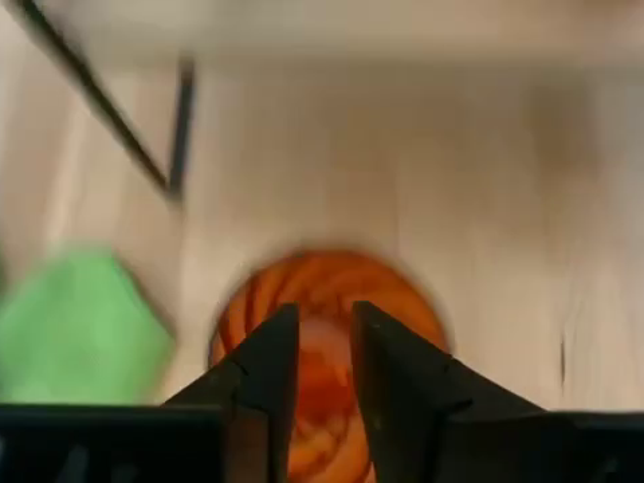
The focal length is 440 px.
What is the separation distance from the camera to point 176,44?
33.6 centimetres

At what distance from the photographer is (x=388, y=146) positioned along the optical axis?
1.052 ft

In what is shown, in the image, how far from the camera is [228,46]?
33.9 centimetres

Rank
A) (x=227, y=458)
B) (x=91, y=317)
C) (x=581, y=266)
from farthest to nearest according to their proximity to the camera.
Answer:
(x=581, y=266) → (x=91, y=317) → (x=227, y=458)

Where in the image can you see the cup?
(392, 302)

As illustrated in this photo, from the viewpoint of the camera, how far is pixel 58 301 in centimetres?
26.1

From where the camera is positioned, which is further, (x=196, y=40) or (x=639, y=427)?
(x=196, y=40)

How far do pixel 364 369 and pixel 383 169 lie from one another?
240mm

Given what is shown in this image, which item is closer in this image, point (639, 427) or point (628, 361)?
point (639, 427)

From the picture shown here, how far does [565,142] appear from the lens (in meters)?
0.330

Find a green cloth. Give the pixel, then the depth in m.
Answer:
(55, 334), 0.255 m

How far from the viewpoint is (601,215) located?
31.5 centimetres

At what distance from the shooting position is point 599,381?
0.921 ft

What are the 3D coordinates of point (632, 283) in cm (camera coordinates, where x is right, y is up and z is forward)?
(20.4, -2.8, 30.1)

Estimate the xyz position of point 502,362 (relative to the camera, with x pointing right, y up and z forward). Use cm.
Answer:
(11.2, -7.6, 28.0)

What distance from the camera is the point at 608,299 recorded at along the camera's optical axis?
0.297 meters

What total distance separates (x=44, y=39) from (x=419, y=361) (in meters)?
0.163

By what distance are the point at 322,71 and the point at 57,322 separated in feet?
0.849

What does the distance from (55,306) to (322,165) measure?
20.1cm
